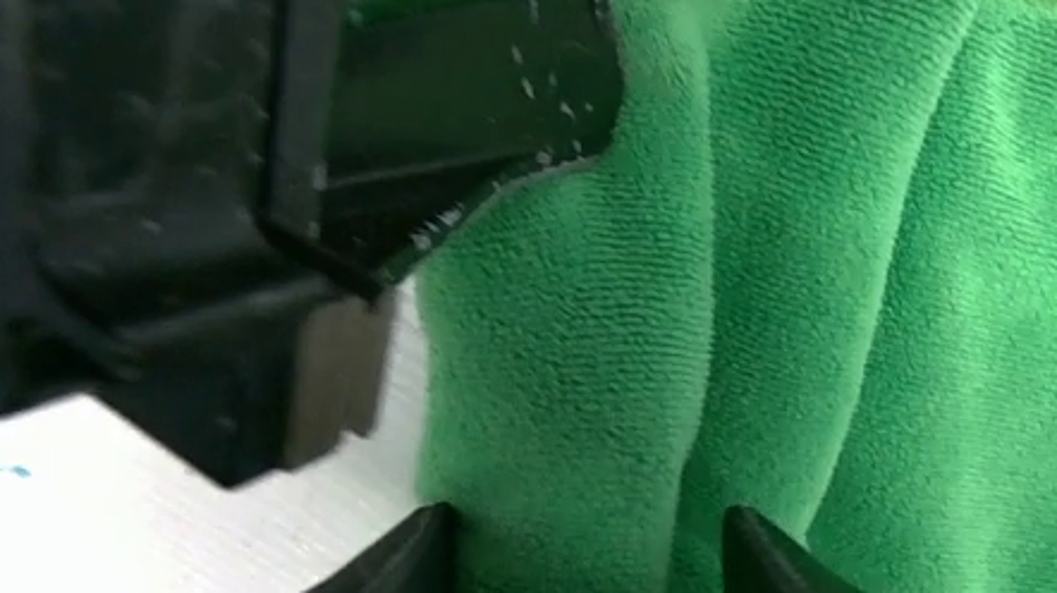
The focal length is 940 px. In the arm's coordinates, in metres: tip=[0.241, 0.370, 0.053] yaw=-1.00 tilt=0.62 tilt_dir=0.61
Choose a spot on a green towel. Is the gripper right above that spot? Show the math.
Green towel: pixel (941, 269)
Where the gripper would land: (586, 529)
Gap right in the image ≈ 0.060 m
Gap up in the image ≈ 0.038 m
Image right, in the arm's axes = (cos(yaw), sin(yaw)) = (cos(-1.00), sin(-1.00)) = (0.540, -0.841)
Image up, in the arm's axes = (-sin(yaw), cos(yaw)) = (0.841, 0.540)
Move = gap right * image right + gap up * image up = 0.060 * (0.540, -0.841) + 0.038 * (0.841, 0.540) = (0.064, -0.030) m
Goal = tip + move = (0.241, 0.370) + (0.064, -0.030) = (0.305, 0.340) m
Distance to move = sqrt(0.064^2 + (-0.030)^2) = 0.071 m
Lined up (within 0.02 m)? 0.071 >= 0.02, so no
